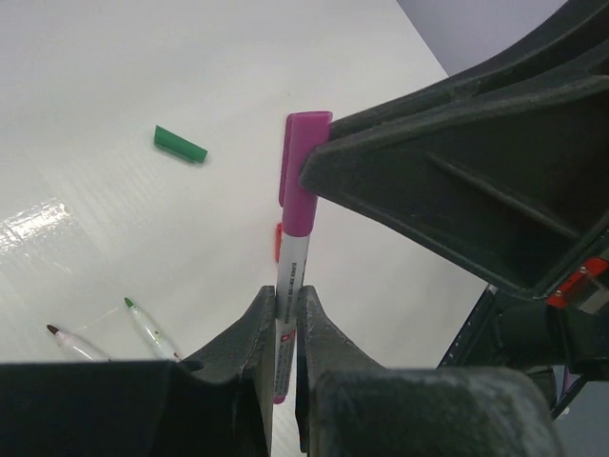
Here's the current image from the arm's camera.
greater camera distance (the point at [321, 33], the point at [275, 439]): point at [321, 33]
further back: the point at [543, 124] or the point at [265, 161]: point at [265, 161]
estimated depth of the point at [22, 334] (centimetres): 20.5
